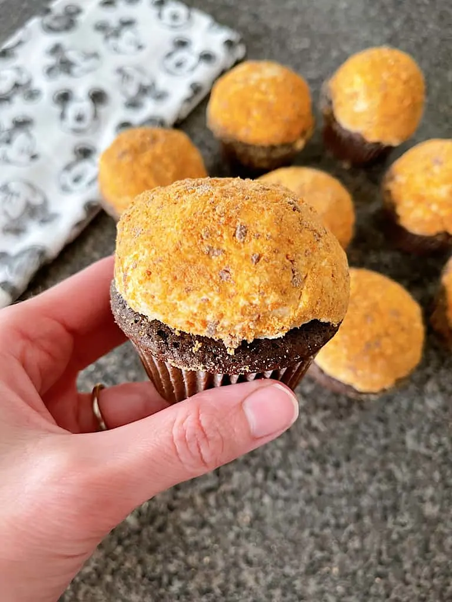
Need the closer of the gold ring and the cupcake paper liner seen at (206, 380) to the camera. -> The cupcake paper liner.
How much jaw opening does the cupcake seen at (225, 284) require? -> 6.3 centimeters.
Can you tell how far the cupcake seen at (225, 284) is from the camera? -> 23.4 centimeters.
